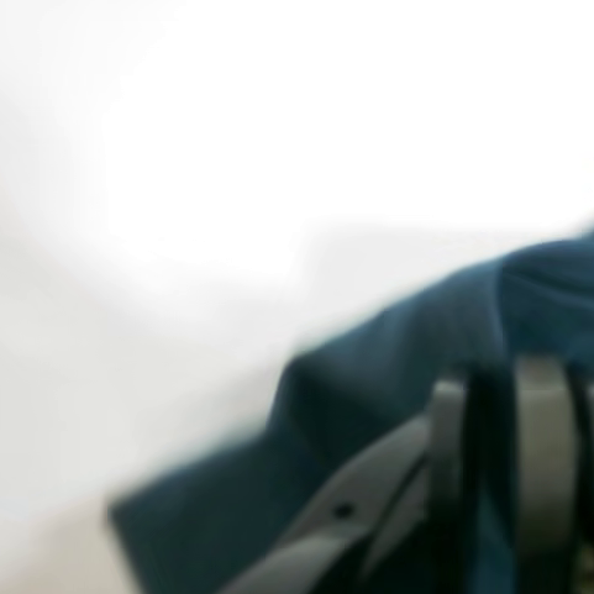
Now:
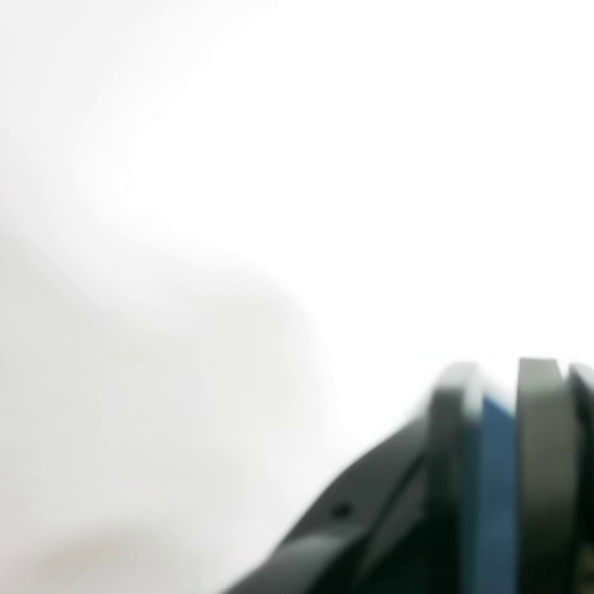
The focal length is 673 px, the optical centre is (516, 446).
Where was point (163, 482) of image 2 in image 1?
[58, 325]
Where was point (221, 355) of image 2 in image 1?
[135, 162]
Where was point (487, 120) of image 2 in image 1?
out of view
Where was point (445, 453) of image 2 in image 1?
on the gripper
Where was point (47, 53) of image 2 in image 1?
out of view
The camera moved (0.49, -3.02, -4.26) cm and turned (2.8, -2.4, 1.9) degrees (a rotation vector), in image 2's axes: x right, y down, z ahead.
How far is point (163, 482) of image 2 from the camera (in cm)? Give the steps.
Same point in image 1: (58, 325)
Lens distortion: small
With the camera's turn undone = (58, 325) rotated by (-2.8, 2.4, -1.9) degrees = (98, 376)
Disparity in y = 376 - 482 = -106 px
Pixels from centre = 376 - 446 = -70 px
Depth = (focal length × move down - pixels from centre × move ahead) / disparity = (673 × (-3.02) - (-70) × (-4.26)) / (-106) = (-2032.46 - 298.2) / (-106) = -2330.66 / (-106) = 22.0 cm
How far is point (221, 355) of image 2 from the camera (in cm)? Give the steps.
Same point in image 1: (135, 162)
Lens distortion: small
With the camera's turn undone = (135, 162) rotated by (-2.8, 2.4, -1.9) degrees = (170, 218)
Disparity in y = 218 - 355 = -137 px
Pixels from centre = 218 - 446 = -228 px
Depth = (focal length × move down - pixels from centre × move ahead) / disparity = (673 × (-3.02) - (-228) × (-4.26)) / (-137) = (-2032.46 - 971.28) / (-137) = -3003.74 / (-137) = 21.9 cm
